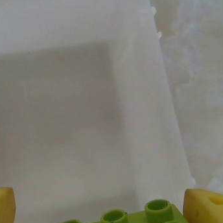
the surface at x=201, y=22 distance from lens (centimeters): 22.2
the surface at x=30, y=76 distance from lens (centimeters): 19.3
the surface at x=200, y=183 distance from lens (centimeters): 19.8
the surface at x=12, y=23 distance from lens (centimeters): 15.0
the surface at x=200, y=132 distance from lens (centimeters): 20.5
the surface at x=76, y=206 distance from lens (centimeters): 18.3
